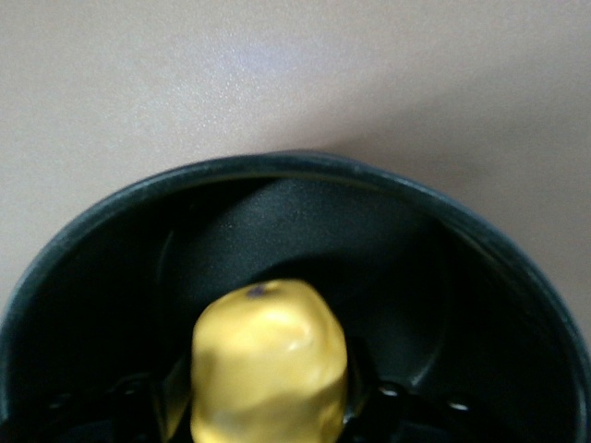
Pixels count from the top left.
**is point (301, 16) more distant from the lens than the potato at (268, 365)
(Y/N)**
Y

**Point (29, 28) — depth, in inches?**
6.2

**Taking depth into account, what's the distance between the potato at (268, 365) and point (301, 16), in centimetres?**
13.8

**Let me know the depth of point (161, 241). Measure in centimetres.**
16.7

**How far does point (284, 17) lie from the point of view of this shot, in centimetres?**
14.8

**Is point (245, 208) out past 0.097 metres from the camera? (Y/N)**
Y

